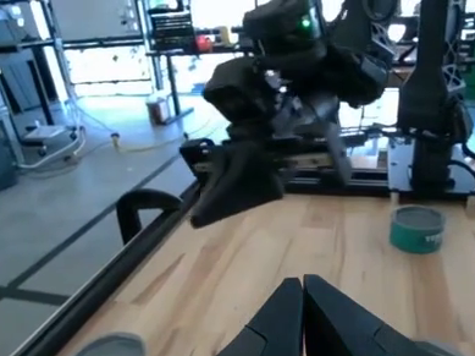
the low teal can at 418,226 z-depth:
47 cm
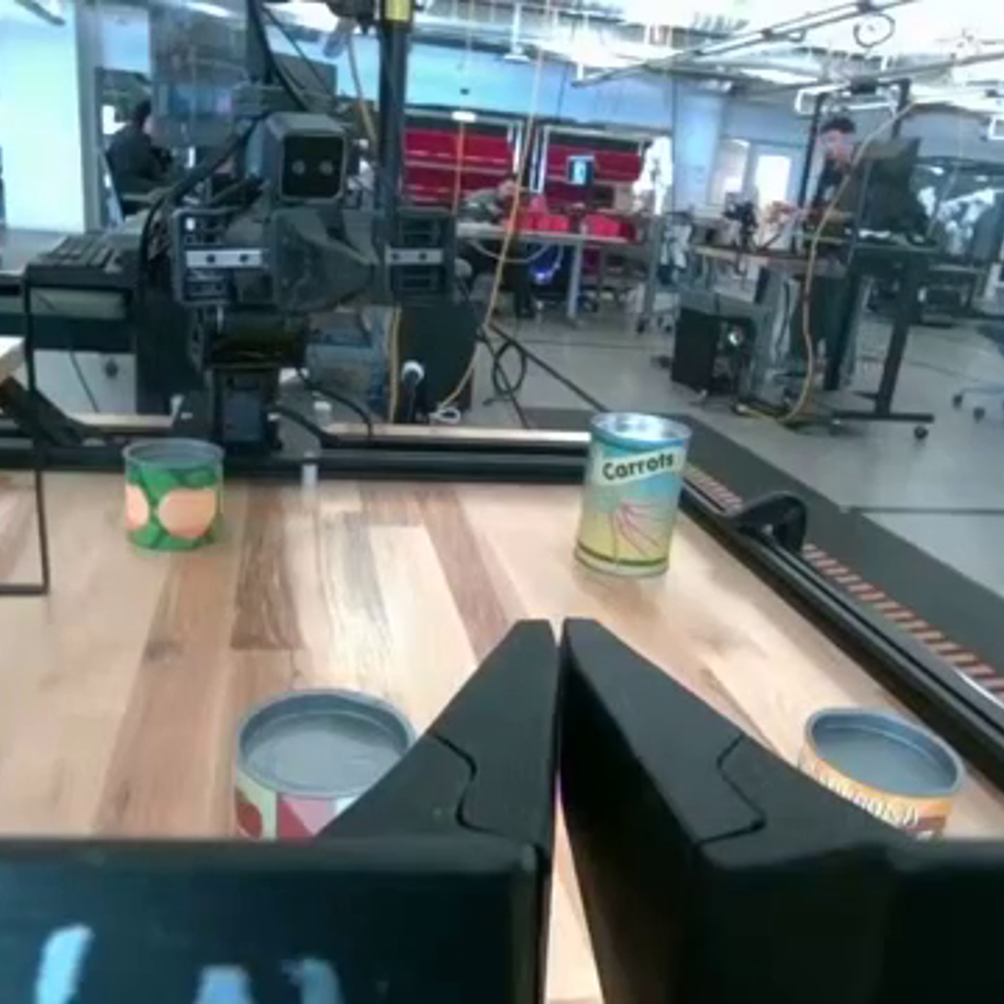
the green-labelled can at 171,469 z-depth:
58 cm
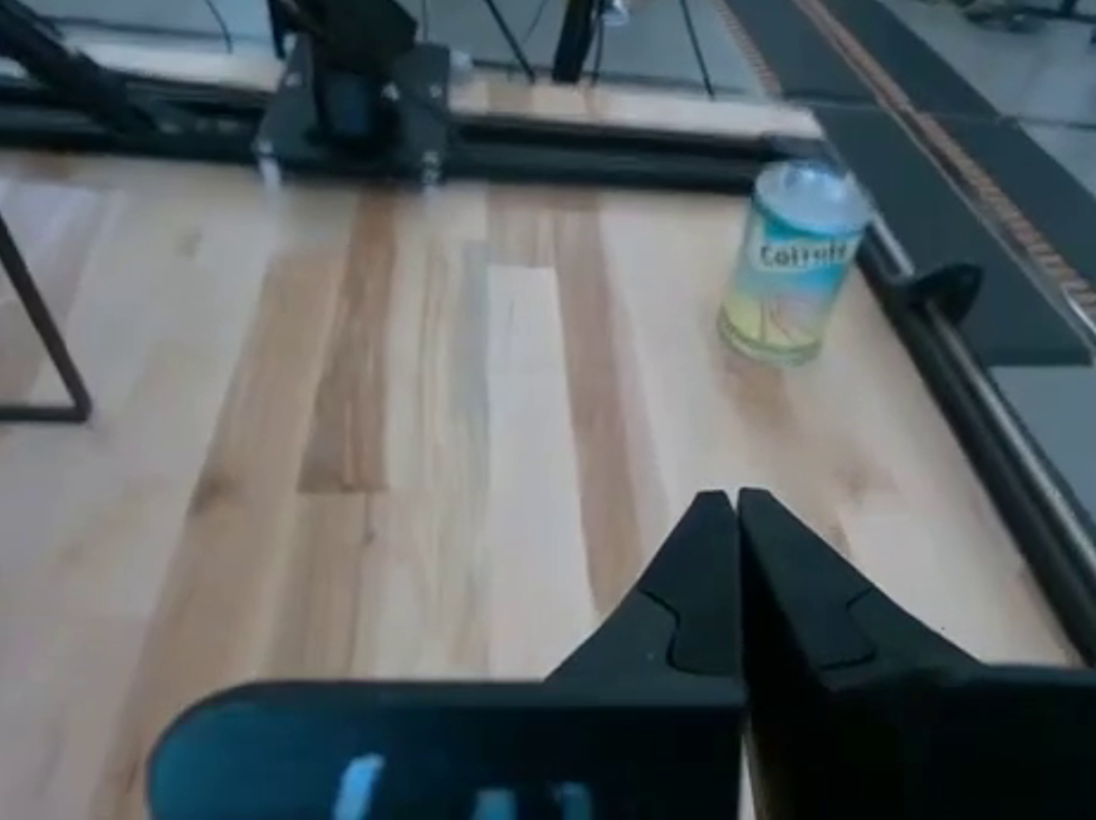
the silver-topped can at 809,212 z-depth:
43 cm
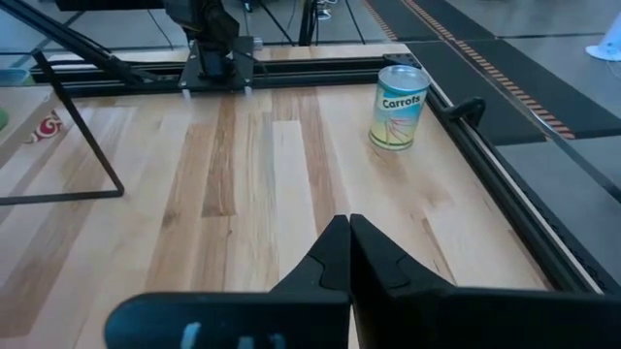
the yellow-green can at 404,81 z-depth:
41 cm
